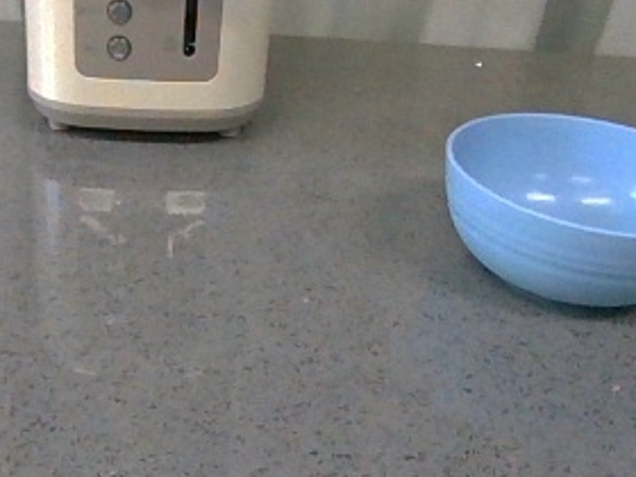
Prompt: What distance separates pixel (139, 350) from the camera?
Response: 36.8 centimetres

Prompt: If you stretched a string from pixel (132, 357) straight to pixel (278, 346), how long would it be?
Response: 6.2 centimetres

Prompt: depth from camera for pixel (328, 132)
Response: 61.2 centimetres

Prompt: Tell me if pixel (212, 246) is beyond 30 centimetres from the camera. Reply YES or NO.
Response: YES

